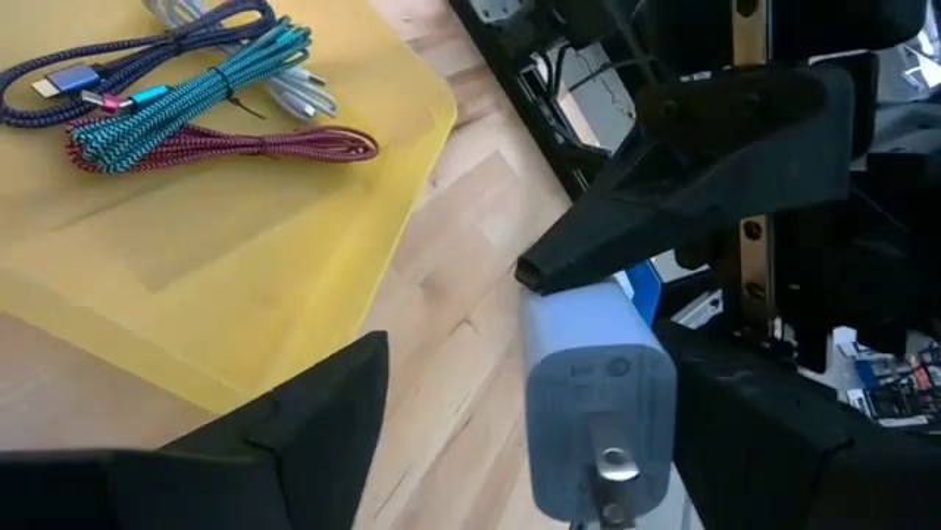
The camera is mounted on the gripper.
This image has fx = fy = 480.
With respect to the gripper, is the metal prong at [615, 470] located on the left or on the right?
right
